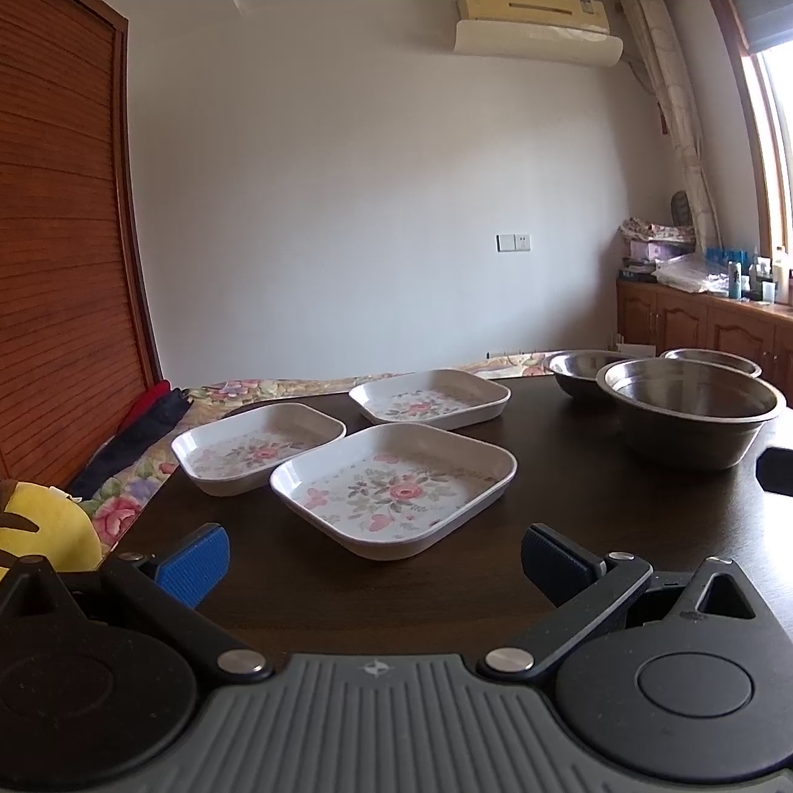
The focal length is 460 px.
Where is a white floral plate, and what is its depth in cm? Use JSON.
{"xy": [229, 455], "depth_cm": 41.7}
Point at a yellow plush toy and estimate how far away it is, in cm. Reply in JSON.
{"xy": [19, 518], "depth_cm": 46.4}
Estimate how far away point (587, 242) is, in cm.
203.5
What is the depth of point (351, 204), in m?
1.984
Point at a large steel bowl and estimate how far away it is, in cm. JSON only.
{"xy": [707, 400], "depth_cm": 33.8}
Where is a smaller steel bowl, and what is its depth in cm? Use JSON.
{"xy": [572, 362], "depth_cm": 49.9}
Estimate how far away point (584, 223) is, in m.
1.999
